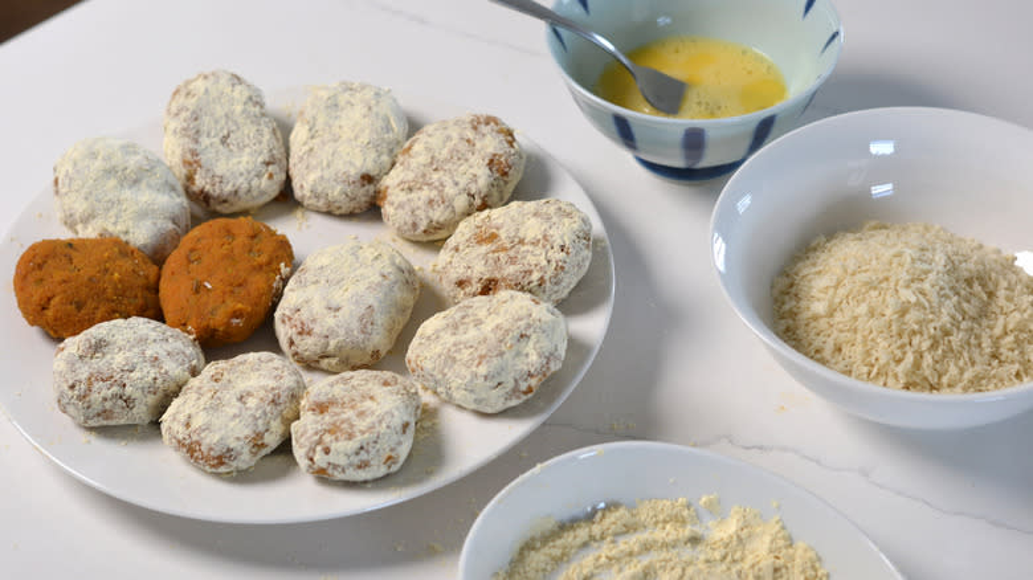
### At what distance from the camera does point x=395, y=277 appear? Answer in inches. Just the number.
22

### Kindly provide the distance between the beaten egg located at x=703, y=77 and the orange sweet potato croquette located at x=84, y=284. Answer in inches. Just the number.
11

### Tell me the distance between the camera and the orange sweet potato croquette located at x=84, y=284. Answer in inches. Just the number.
22

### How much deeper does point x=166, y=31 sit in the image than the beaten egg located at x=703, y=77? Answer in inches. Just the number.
4

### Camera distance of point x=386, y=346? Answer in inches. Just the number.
22

